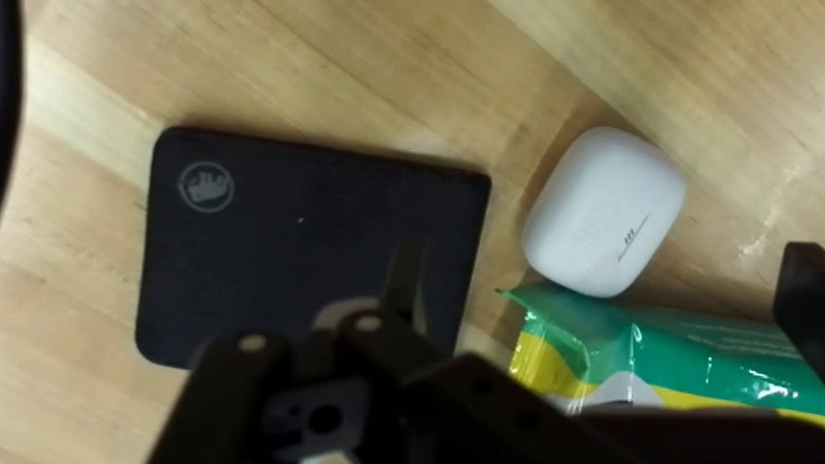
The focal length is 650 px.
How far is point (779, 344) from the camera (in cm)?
25.5
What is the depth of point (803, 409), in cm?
24.5
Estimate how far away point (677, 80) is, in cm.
24.8
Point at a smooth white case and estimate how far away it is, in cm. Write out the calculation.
Pixel: (610, 203)
Edge pixels: (558, 283), (647, 143)
Size in the image = √((647 − 558)² + (283 − 143)²) = 166 px
True size ≈ 6.1 cm
Depth = focal length × true size / size in the image = 650 × 6.1 / 166 = 23.9 cm
